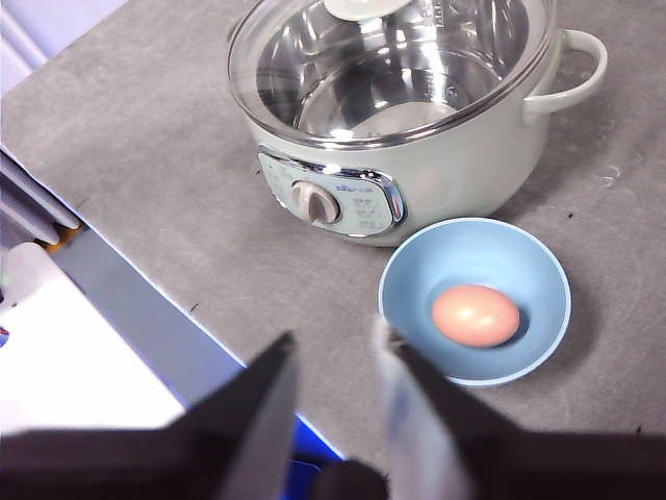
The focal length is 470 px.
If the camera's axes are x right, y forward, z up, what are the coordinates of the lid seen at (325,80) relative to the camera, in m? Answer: -0.015, 0.445, 0.159
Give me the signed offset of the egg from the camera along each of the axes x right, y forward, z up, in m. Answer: 0.091, 0.321, -0.045
